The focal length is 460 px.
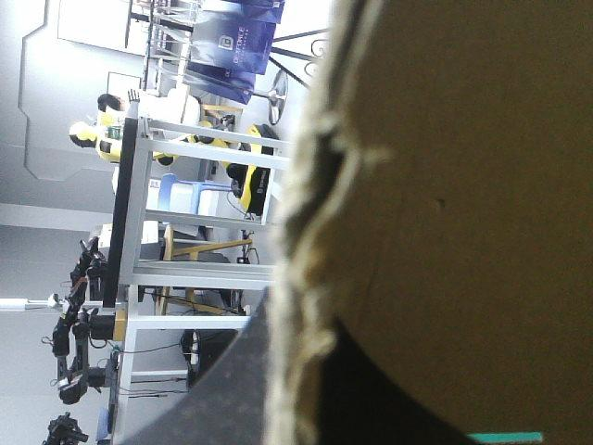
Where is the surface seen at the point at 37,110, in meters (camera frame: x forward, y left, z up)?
(4.524, 2.497, 0.872)

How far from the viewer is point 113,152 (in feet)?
10.51

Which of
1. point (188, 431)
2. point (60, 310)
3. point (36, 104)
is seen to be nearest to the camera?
point (188, 431)

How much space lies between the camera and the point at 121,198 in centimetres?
179.1

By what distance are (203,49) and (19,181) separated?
3422 mm

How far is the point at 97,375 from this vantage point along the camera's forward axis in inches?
81.96

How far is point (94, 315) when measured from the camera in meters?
1.92

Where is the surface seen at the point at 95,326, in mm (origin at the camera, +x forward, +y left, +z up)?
(1891, 806, -520)

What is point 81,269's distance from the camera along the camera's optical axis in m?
2.21

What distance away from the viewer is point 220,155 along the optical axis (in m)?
2.00

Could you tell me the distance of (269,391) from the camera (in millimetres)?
72

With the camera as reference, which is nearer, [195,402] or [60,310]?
[195,402]

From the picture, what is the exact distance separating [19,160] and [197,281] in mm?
3570

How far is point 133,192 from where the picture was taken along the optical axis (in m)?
1.82

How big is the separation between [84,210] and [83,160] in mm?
564

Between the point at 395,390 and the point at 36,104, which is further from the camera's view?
the point at 36,104

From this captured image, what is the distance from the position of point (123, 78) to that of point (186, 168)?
1057 mm
